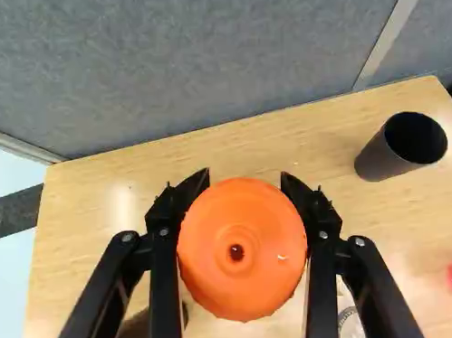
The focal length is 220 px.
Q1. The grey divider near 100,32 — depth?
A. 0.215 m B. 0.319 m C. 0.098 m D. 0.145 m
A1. B

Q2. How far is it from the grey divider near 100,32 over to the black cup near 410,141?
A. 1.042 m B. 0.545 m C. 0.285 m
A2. B

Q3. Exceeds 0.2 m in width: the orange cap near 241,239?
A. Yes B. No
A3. B

